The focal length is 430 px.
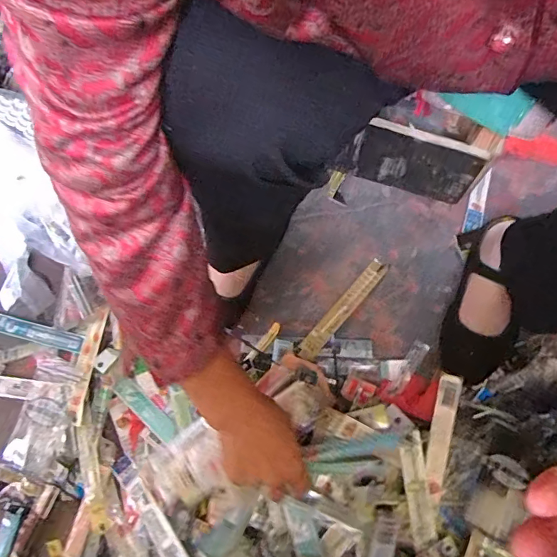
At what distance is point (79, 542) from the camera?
51.5 centimetres

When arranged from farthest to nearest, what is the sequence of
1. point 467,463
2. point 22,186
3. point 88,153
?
point 22,186 → point 467,463 → point 88,153

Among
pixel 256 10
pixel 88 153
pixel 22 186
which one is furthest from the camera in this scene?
pixel 22 186

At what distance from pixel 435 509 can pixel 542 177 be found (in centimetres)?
49.6

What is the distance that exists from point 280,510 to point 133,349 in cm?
26.5

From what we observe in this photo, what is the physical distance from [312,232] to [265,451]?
348 mm

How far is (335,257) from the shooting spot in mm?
635

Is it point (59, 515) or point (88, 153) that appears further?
point (59, 515)

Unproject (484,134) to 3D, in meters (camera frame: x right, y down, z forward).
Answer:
(0.233, -0.163, 0.490)

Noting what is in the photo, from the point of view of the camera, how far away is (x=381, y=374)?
56.7cm

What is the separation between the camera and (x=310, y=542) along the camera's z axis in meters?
0.471

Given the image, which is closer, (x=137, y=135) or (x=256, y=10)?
(x=256, y=10)

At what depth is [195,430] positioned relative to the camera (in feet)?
1.738

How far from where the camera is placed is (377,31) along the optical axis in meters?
0.184

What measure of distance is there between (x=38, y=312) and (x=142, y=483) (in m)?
0.276

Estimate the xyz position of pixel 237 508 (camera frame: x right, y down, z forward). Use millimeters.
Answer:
(-45, 248, 469)

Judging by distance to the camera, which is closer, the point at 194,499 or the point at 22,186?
the point at 194,499

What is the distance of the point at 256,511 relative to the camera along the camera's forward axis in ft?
1.575

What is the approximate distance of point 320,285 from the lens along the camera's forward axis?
0.621 meters

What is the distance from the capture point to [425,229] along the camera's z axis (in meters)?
0.638

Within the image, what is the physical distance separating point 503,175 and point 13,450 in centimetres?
79.0

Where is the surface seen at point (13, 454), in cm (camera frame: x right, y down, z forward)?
(-33.8, 22.4, 54.3)

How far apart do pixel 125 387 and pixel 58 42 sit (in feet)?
1.561
